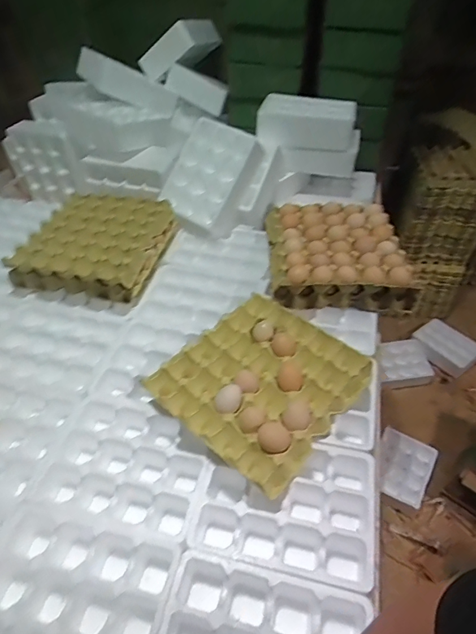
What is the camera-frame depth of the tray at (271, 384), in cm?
68.1
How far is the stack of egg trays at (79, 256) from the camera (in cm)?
92.7
